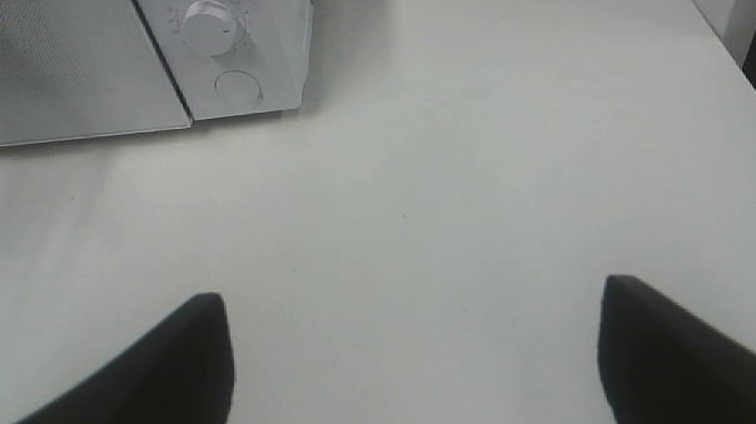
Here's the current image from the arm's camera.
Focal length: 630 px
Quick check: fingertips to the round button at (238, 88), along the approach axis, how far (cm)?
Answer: 38 cm
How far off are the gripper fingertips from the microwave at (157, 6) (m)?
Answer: 0.39 m
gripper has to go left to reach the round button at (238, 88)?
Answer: yes
